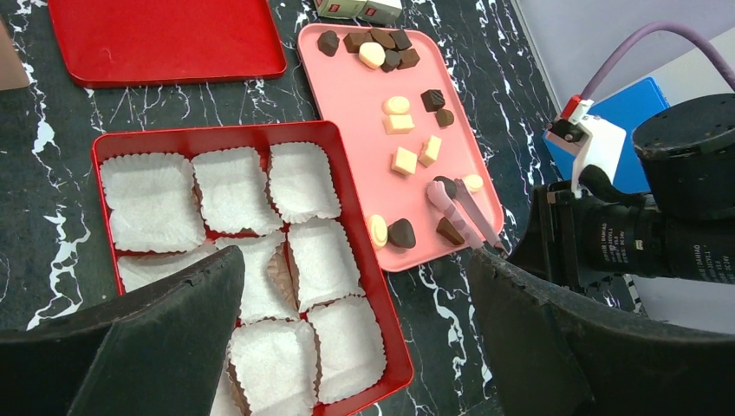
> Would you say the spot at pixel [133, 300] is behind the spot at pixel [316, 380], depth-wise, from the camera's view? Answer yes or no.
no
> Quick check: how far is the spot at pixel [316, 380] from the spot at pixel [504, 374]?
about 24.4 cm
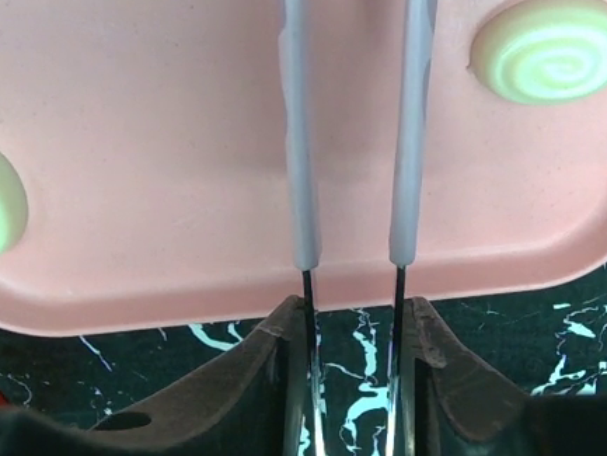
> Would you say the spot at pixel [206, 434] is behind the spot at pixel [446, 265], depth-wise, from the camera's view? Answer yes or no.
no
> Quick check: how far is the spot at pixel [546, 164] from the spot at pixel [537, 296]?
about 5.7 cm
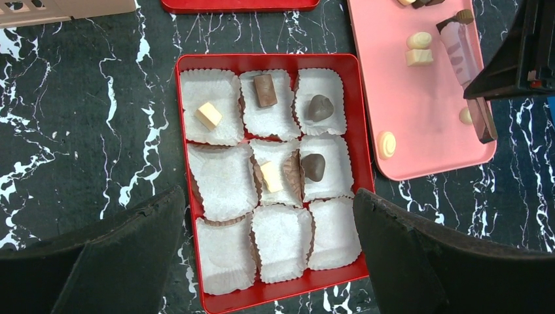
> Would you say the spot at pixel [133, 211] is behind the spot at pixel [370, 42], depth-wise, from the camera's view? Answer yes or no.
no
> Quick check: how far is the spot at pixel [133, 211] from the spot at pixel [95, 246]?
about 3.0 cm
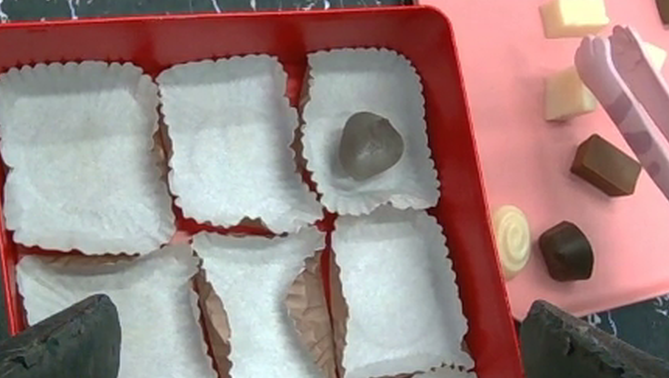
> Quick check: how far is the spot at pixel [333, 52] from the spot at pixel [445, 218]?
about 9.8 cm
